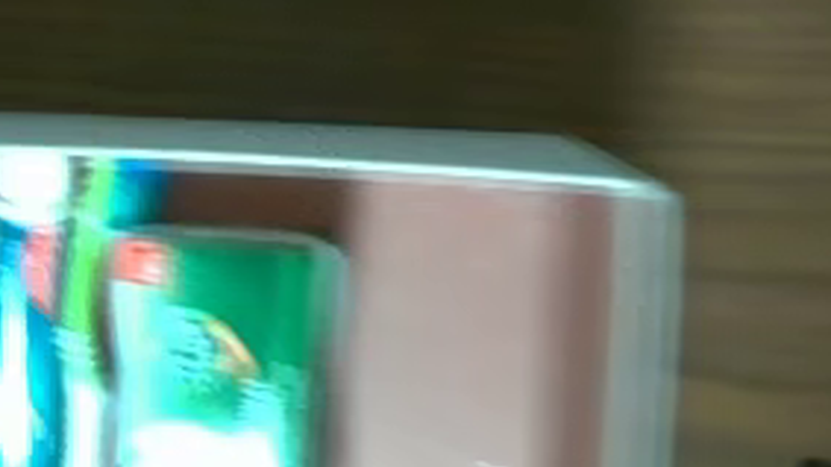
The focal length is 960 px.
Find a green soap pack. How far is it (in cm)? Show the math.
Pixel: (227, 292)
Edges: (119, 397), (321, 410)
Size in pixels = √((321 − 119)² + (410 − 397)²) = 202 px
Physical size ≈ 5.1 cm
Distance = focal length × physical size / size in pixels = 960 × 5.1 / 202 = 24.2 cm
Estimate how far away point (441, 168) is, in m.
0.18
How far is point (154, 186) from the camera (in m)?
0.25
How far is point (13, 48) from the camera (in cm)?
25.8
